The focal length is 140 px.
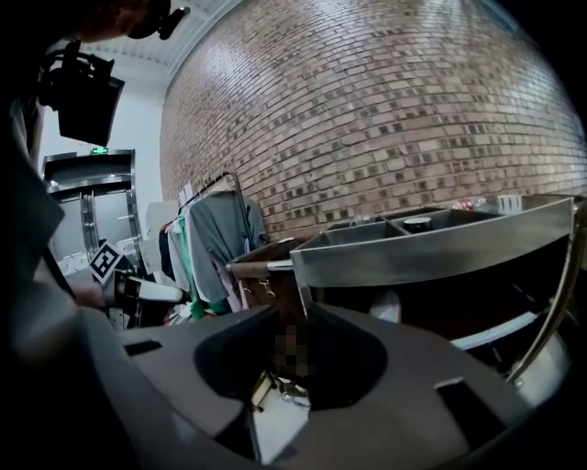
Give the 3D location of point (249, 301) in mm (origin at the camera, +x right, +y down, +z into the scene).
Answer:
(-146, 234, 428)

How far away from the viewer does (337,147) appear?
633 millimetres

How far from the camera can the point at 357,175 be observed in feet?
2.046

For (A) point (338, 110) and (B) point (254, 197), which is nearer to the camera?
(A) point (338, 110)

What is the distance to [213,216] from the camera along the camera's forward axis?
677 millimetres

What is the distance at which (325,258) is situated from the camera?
0.242 meters

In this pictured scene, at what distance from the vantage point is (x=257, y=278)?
0.343m

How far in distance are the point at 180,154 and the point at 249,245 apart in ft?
6.370

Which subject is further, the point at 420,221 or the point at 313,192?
the point at 313,192

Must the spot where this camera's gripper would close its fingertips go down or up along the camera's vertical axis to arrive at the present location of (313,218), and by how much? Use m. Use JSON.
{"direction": "up", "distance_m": 0.130}

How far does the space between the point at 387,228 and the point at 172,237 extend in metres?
1.369

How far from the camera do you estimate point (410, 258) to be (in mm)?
175

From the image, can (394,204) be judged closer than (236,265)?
No

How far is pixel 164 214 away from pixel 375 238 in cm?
235.0

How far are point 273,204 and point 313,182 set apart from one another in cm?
29.5

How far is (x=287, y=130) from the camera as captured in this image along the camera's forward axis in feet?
2.409

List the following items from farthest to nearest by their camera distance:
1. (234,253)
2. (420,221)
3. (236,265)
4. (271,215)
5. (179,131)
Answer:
(179,131), (271,215), (234,253), (236,265), (420,221)

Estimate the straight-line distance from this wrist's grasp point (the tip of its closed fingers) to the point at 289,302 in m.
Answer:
0.256

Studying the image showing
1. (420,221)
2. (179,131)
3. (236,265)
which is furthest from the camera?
(179,131)

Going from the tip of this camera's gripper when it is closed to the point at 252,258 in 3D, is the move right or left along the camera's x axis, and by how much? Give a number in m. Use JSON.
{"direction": "left", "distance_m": 0.163}

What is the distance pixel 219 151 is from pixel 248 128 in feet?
1.238

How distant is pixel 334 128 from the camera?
61.6 centimetres

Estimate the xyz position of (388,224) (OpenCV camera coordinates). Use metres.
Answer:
(0.251, -0.021, 0.323)

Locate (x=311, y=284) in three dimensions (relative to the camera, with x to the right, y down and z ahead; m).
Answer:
(0.036, 0.103, 0.265)

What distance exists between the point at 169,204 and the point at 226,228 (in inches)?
66.55

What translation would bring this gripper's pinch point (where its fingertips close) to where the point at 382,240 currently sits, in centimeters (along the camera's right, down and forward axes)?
(14.7, -4.1, 9.0)

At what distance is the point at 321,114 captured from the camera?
623mm
